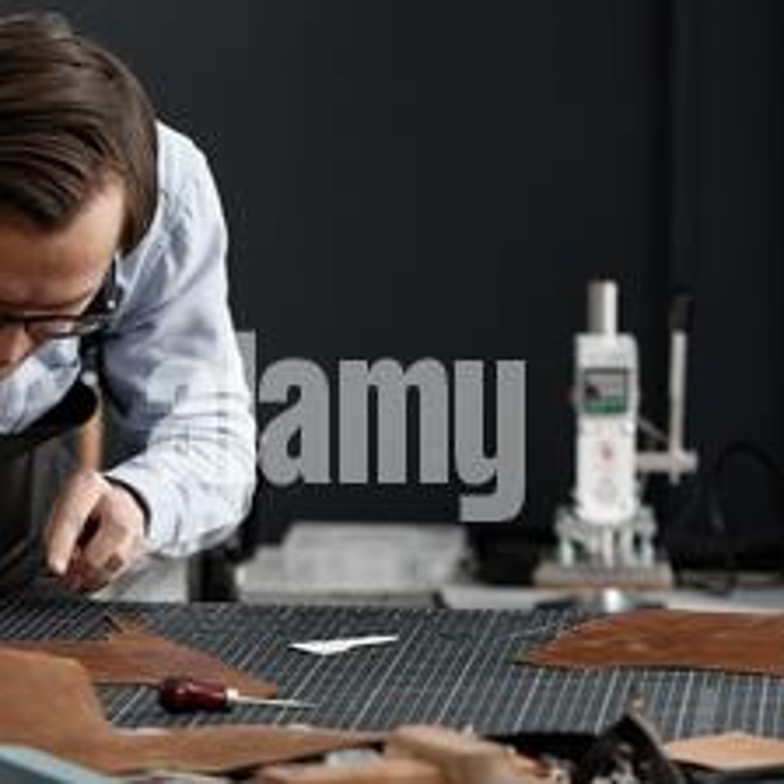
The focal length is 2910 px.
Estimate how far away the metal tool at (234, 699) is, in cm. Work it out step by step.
Opposite edges: (159, 703), (309, 703)
Physical size parallel to the image plane ≈ 14.2 cm
Size in the image = 309 - 159 = 150 px
Distance = focal length * physical size / size in the image = 2910 * 14.2 / 150 = 275.5 cm
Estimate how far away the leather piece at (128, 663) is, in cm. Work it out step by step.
Opposite edges: (14, 642), (275, 694)
Physical size parallel to the image plane ≈ 27.2 cm
Size in the image = sqrt((275 - 14)^2 + (694 - 642)^2) = 266 px
Distance = focal length * physical size / size in the image = 2910 * 27.2 / 266 = 297.6 cm
